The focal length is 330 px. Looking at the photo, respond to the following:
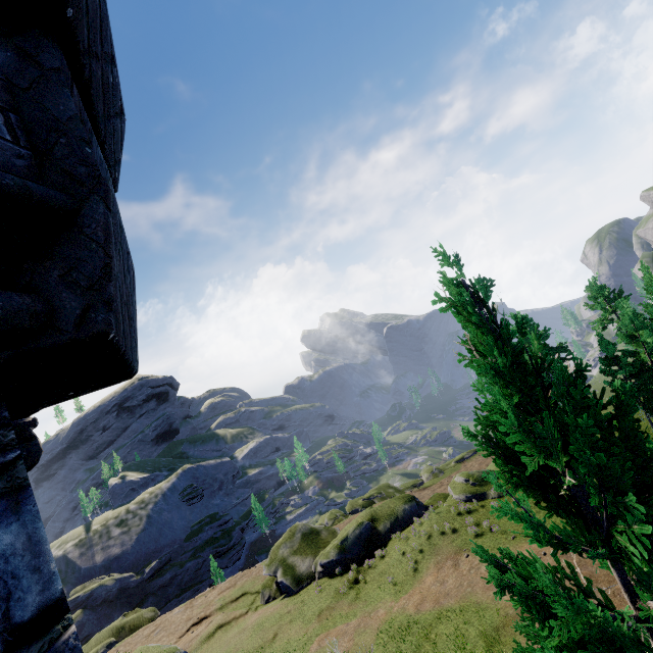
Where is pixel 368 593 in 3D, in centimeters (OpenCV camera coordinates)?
(359, 2265, 2772)

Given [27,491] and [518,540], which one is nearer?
[27,491]

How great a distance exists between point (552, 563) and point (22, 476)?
26.9 metres

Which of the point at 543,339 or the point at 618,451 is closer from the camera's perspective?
the point at 618,451

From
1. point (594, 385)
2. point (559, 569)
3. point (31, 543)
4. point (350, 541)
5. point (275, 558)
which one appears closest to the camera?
point (31, 543)

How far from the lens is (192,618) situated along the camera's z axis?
149 feet

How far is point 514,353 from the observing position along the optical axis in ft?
13.5

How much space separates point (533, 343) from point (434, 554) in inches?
1133

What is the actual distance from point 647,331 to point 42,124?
33.6 m

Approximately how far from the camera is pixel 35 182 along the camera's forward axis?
3.79 feet

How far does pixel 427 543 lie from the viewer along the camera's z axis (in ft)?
90.1

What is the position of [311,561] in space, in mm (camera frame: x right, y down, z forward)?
(-1640, 26066, 36188)

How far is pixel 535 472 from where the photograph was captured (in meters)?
4.27

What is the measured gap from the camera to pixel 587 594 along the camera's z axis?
3.99 meters

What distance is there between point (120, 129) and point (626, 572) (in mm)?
6974

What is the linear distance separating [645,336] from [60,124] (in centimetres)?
3372

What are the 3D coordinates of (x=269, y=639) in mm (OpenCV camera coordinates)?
(-5092, 28121, 29359)

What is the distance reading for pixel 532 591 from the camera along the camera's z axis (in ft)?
12.4

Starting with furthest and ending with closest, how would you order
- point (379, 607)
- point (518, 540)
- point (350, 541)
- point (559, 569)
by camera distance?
1. point (350, 541)
2. point (379, 607)
3. point (518, 540)
4. point (559, 569)

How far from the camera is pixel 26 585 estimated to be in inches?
43.4

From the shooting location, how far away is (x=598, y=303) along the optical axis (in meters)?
34.4

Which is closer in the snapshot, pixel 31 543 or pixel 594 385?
pixel 31 543

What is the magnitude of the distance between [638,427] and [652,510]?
858mm
